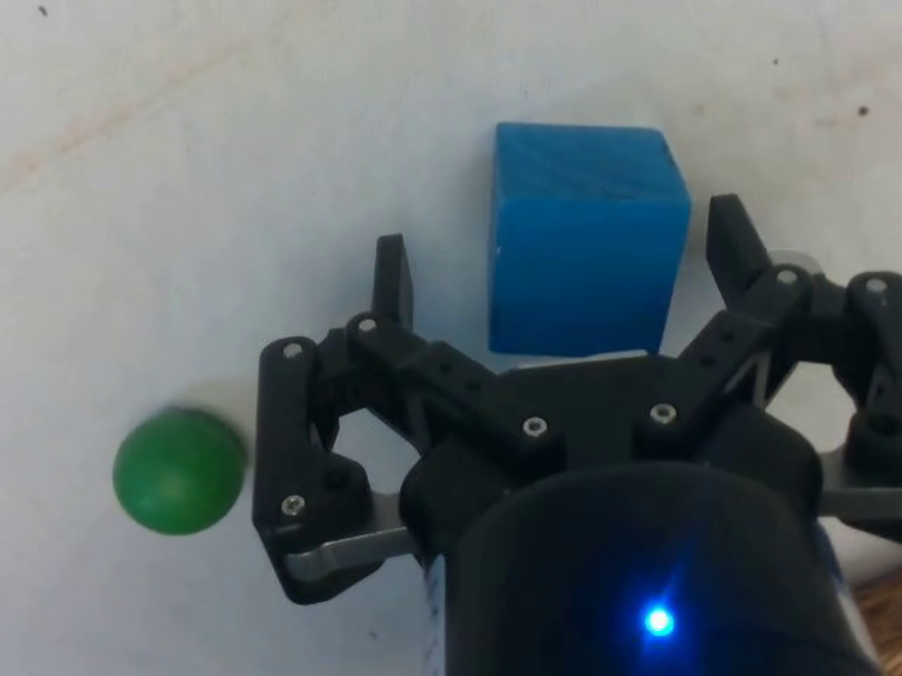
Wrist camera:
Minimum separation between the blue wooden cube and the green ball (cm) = 11.6
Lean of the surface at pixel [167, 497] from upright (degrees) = 70
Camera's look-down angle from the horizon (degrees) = 56
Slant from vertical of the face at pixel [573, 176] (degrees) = 0
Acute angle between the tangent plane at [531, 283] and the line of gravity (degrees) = 88
